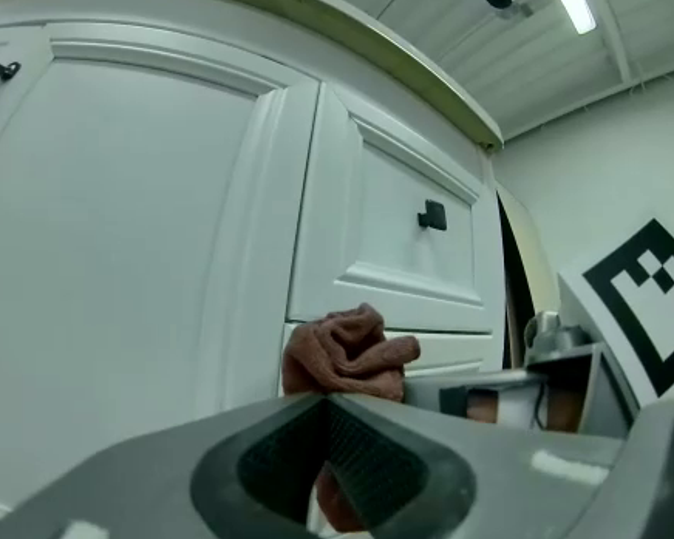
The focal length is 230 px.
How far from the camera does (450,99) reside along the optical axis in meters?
0.29

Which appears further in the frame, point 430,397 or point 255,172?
point 255,172

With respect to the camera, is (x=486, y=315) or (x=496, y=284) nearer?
(x=486, y=315)

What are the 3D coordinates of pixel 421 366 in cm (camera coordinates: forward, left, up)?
(20.1, -7.9, -8.9)

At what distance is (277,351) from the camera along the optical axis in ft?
0.46

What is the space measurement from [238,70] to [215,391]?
24.5 centimetres

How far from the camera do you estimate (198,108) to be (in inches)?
5.40

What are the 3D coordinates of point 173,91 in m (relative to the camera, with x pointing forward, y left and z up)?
(0.128, 0.121, 0.137)

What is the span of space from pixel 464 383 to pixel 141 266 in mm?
176

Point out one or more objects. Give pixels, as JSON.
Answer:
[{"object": "cloth", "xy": [348, 354]}]

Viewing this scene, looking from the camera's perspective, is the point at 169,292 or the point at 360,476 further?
the point at 169,292

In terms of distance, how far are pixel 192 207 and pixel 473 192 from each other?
0.35 meters

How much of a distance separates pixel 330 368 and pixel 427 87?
1.237ft

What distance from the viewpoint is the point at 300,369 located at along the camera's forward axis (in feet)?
0.34

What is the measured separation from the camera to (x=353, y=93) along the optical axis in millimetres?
218

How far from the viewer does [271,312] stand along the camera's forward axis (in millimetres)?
142

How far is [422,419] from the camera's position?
7.7 centimetres

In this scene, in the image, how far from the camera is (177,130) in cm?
12.8
